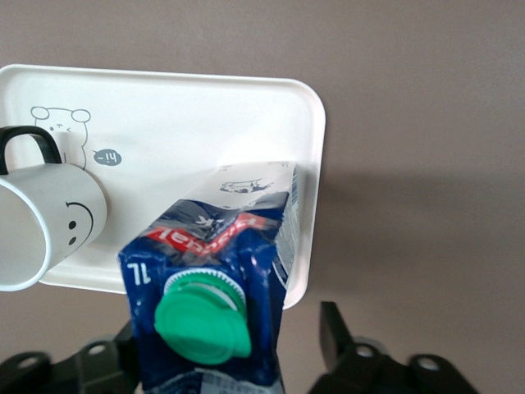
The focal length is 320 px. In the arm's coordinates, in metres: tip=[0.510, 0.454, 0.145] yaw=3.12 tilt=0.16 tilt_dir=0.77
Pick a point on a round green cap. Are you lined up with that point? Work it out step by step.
Round green cap: pixel (201, 311)
Spot straight below the gripper: (243, 313)
Offset right in the picture ≈ -0.004 m
Offset up in the picture ≈ 0.037 m
Picture right, in the arm's axes = (cos(yaw), sin(yaw)) = (cos(3.12), sin(3.12)) = (-1.000, 0.022)
Picture up, in the arm's axes = (-sin(yaw), cos(yaw)) = (-0.022, -1.000)
Move = offset right × picture right + offset up × picture up = -0.004 × (-1.000, 0.022) + 0.037 × (-0.022, -1.000) = (0.003, -0.037) m
Goal = tip + move = (0.510, 0.454) + (0.003, -0.037) = (0.513, 0.417) m
Length of the move = √(0.003² + (-0.037)²) = 0.037 m
Lined up (within 0.02 m)? 0.037 ≥ 0.02, so no
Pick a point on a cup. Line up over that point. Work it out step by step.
Cup: pixel (53, 208)
Spot straight below the gripper: (243, 313)
Offset right in the picture ≈ -0.160 m
Offset up in the picture ≈ 0.034 m
Picture right, in the arm's axes = (cos(yaw), sin(yaw)) = (cos(3.12), sin(3.12)) = (-1.000, 0.022)
Picture up, in the arm's axes = (-sin(yaw), cos(yaw)) = (-0.022, -1.000)
Move = offset right × picture right + offset up × picture up = -0.160 × (-1.000, 0.022) + 0.034 × (-0.022, -1.000) = (0.159, -0.038) m
Goal = tip + move = (0.510, 0.454) + (0.159, -0.038) = (0.669, 0.416) m
Length of the move = √(0.159² + (-0.038)²) = 0.163 m
Lined up already (within 0.02 m)? 0.163 ≥ 0.02, so no
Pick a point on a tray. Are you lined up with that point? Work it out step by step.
Tray: pixel (153, 130)
Spot straight below the gripper: (243, 313)
Offset right in the picture ≈ -0.106 m
Offset up in the picture ≈ 0.091 m
Picture right, in the arm's axes = (cos(yaw), sin(yaw)) = (cos(3.12), sin(3.12)) = (-1.000, 0.022)
Picture up, in the arm's axes = (-sin(yaw), cos(yaw)) = (-0.022, -1.000)
Move = offset right × picture right + offset up × picture up = -0.106 × (-1.000, 0.022) + 0.091 × (-0.022, -1.000) = (0.104, -0.093) m
Goal = tip + move = (0.510, 0.454) + (0.104, -0.093) = (0.614, 0.361) m
Length of the move = √(0.104² + (-0.093)²) = 0.140 m
Lined up (within 0.02 m)? 0.140 ≥ 0.02, so no
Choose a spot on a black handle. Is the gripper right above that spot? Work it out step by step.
Black handle: pixel (47, 147)
Spot straight below the gripper: (243, 313)
Offset right in the picture ≈ -0.202 m
Offset up in the picture ≈ 0.078 m
Picture right, in the arm's axes = (cos(yaw), sin(yaw)) = (cos(3.12), sin(3.12)) = (-1.000, 0.022)
Picture up, in the arm's axes = (-sin(yaw), cos(yaw)) = (-0.022, -1.000)
Move = offset right × picture right + offset up × picture up = -0.202 × (-1.000, 0.022) + 0.078 × (-0.022, -1.000) = (0.200, -0.082) m
Goal = tip + move = (0.510, 0.454) + (0.200, -0.082) = (0.710, 0.372) m
Length of the move = √(0.200² + (-0.082)²) = 0.216 m
Lined up (within 0.02 m)? 0.216 ≥ 0.02, so no
